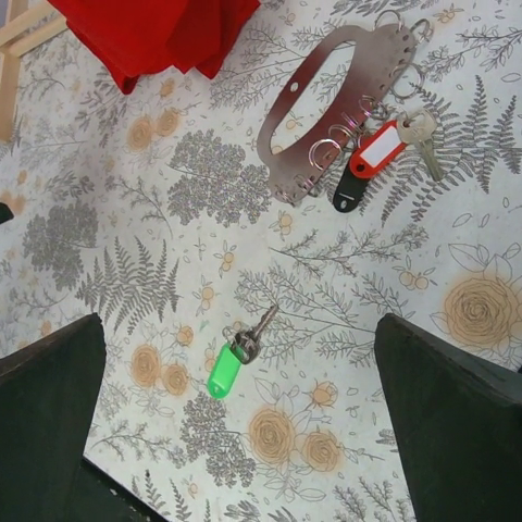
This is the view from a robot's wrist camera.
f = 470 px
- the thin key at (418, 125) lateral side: right
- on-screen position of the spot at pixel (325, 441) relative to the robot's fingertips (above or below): below
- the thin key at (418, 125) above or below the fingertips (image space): above
